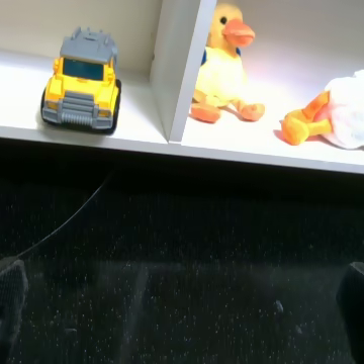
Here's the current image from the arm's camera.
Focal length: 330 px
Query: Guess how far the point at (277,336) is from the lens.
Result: The camera is separated from the point at (277,336) by 268 millimeters.
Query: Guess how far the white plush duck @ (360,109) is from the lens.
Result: The camera is separated from the white plush duck @ (360,109) by 352 millimeters.
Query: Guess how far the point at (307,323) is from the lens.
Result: The camera is separated from the point at (307,323) by 284 millimeters.
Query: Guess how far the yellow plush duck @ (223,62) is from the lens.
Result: The camera is separated from the yellow plush duck @ (223,62) by 359 millimeters.
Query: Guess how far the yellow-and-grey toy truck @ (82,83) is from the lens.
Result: The camera is separated from the yellow-and-grey toy truck @ (82,83) by 255 millimeters.
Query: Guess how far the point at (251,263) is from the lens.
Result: The camera is separated from the point at (251,263) by 328 millimeters.
